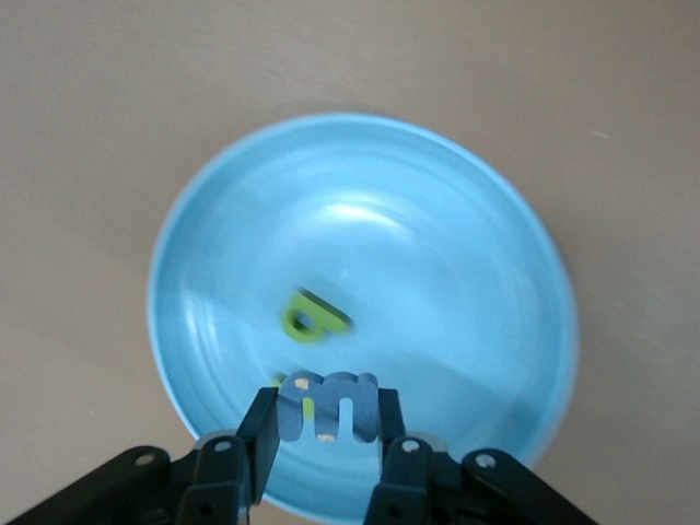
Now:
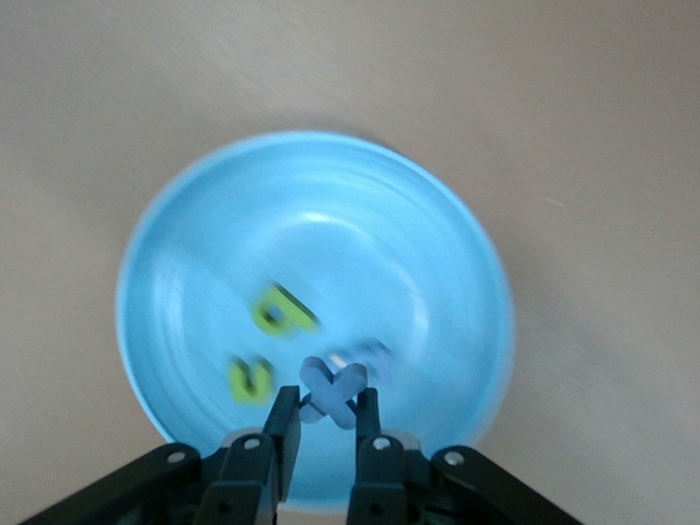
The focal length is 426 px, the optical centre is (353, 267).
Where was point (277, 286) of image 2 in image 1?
[302, 291]
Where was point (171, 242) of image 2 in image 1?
[192, 261]
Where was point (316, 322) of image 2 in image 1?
[349, 323]
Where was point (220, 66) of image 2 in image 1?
[214, 76]
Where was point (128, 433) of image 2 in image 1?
hidden
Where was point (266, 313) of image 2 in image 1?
[295, 321]
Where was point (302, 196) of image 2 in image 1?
[313, 191]
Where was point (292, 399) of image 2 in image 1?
on the gripper
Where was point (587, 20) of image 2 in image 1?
out of view
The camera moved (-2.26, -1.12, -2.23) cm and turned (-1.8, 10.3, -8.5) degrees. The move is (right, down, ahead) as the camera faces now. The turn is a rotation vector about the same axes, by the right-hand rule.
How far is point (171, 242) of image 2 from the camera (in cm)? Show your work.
Match in image 1: (192, 261)
Lens distortion: small
Without the rotation = (192, 261) rotated by (1.8, -10.3, 8.5) degrees = (101, 214)
Shift in x = 101 - 171 = -70 px
Pixels from centre = 101 - 353 = -252 px
Depth = (focal length × move right - pixels from centre × move ahead) / shift = (426 × (-2.26) - (-252) × (-2.23)) / (-70) = (-962.76 - 561.96) / (-70) = -1524.72 / (-70) = 21.8 cm
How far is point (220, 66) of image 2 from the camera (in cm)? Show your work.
Match in image 1: (214, 76)
Lens distortion: small
Without the rotation = (214, 76) rotated by (1.8, -10.3, 8.5) degrees = (155, 18)
Shift in x = 155 - 220 = -65 px
Pixels from centre = 155 - 353 = -198 px
Depth = (focal length × move right - pixels from centre × move ahead) / shift = (426 × (-2.26) - (-198) × (-2.23)) / (-65) = (-962.76 - 441.54) / (-65) = -1404.3 / (-65) = 21.6 cm
